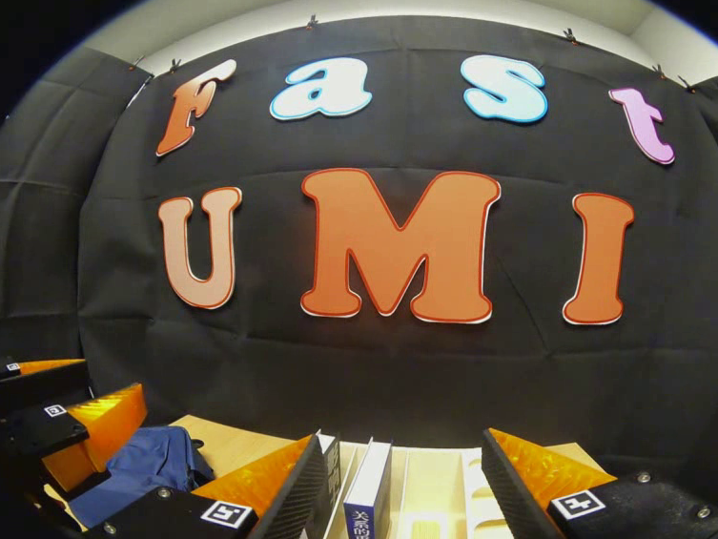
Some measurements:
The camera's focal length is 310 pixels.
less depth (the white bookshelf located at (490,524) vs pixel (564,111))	white bookshelf located at (490,524)
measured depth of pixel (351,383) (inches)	23.8
